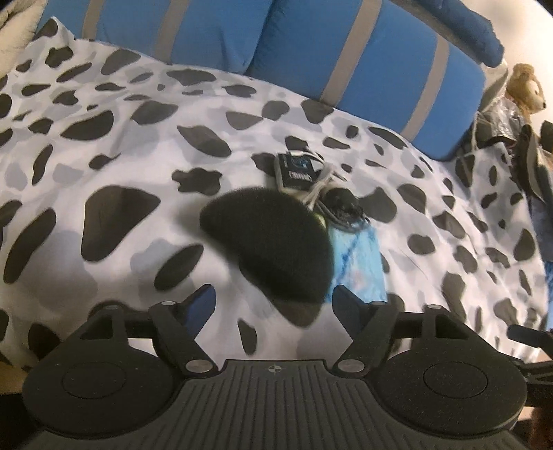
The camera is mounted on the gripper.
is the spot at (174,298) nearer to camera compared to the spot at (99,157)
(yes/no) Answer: yes
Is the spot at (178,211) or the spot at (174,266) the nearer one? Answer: spot at (174,266)
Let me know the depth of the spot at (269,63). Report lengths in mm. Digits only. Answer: 478
